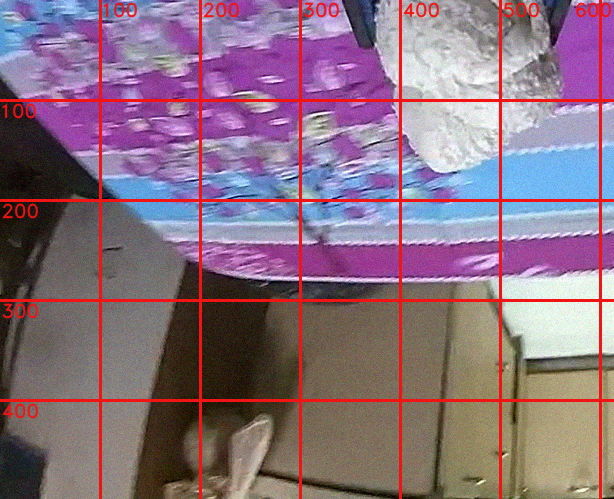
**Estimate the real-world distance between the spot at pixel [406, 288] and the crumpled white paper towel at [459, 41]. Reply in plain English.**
Straight line: 127.4 cm.

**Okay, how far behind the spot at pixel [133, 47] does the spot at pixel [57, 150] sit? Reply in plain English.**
Roughly 98.1 cm.

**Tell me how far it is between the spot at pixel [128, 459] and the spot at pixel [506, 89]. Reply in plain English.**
About 124.0 cm, straight-line.

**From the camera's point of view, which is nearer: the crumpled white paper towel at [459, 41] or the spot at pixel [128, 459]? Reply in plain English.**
The closer one is the crumpled white paper towel at [459, 41].

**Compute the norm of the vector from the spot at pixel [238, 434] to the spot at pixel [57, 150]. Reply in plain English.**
Straight line: 83.3 cm.

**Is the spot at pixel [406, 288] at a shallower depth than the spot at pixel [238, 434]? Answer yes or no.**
no

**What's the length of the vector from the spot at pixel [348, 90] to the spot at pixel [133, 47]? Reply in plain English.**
I'd say 15.0 cm.

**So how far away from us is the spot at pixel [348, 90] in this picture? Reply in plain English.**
It's about 31.4 cm away.

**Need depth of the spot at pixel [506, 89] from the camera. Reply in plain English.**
That's 9.7 cm.

